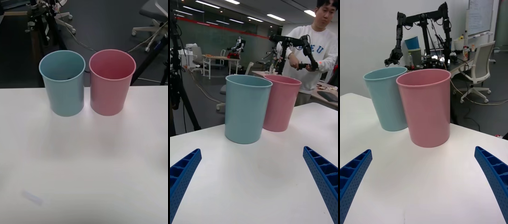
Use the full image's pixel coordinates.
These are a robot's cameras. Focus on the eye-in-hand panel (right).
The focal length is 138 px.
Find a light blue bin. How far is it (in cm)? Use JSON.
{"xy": [385, 100], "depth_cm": 48.7}
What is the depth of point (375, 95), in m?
0.48
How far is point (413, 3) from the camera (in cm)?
193.7
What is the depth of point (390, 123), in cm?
54.4
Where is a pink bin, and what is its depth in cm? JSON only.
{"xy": [426, 108], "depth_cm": 38.0}
